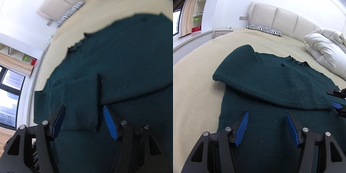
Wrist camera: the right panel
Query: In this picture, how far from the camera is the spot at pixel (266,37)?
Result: About 683 millimeters from the camera.
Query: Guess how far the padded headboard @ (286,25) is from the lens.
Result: Maybe 1289 millimeters.
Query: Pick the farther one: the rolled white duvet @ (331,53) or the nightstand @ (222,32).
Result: Probably the nightstand.
